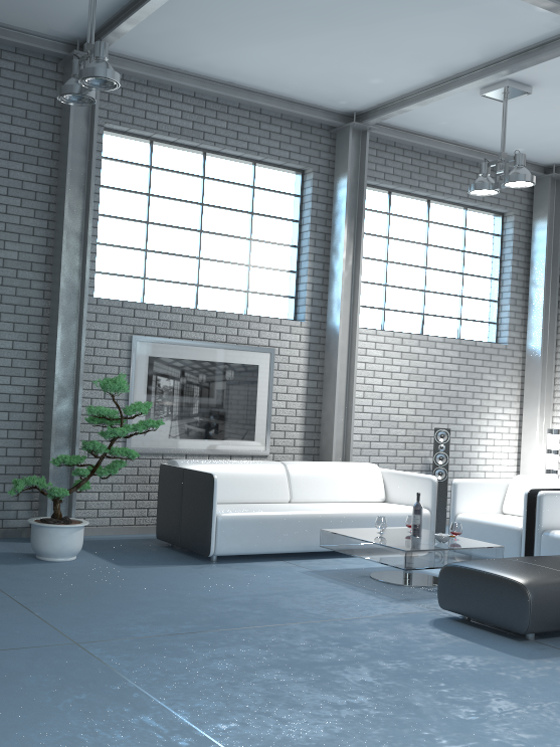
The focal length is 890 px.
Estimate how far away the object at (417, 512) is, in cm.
641.3
